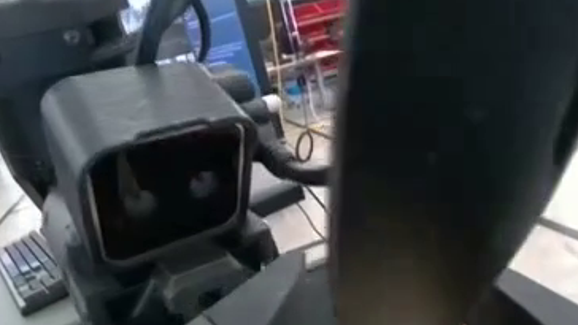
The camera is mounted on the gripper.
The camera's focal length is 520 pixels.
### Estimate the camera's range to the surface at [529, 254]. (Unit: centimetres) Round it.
242 centimetres

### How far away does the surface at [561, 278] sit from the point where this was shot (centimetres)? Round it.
216 centimetres

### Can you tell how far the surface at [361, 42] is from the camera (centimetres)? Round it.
5 centimetres

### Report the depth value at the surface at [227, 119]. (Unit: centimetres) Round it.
14 centimetres

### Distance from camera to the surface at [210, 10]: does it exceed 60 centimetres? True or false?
true

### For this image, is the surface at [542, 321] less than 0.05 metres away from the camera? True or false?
false

